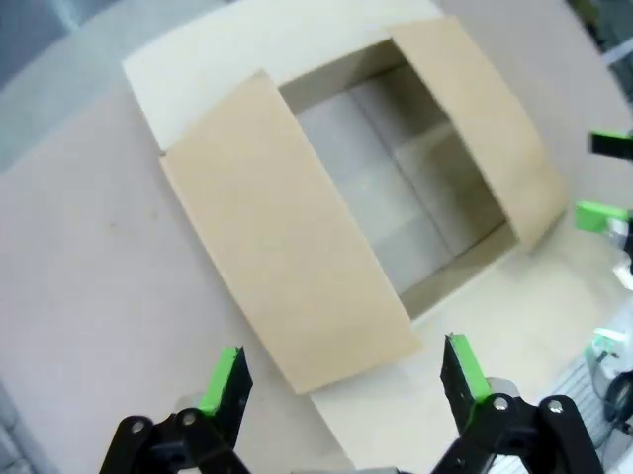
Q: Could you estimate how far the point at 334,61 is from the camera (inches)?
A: Around 12.7 inches.
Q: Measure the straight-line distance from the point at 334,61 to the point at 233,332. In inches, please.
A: Best guess: 12.2 inches.
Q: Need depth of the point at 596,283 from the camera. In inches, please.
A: Close to 11.8 inches.
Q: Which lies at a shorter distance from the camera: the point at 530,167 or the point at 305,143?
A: That would be the point at 305,143.
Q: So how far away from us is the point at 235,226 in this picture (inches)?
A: Approximately 11.1 inches.
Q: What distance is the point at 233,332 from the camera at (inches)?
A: 15.5 inches from the camera.
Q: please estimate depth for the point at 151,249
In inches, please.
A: Close to 15.3 inches.
